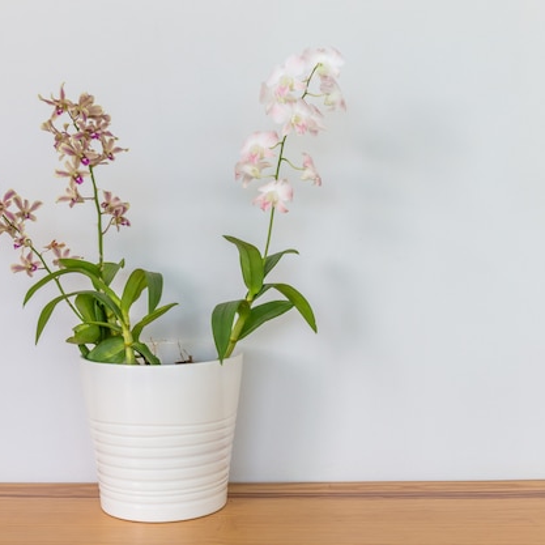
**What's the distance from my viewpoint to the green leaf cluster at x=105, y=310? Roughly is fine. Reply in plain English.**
About 1.3 m.

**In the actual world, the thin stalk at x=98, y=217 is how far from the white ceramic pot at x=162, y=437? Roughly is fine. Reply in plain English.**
About 0.2 m, straight-line.

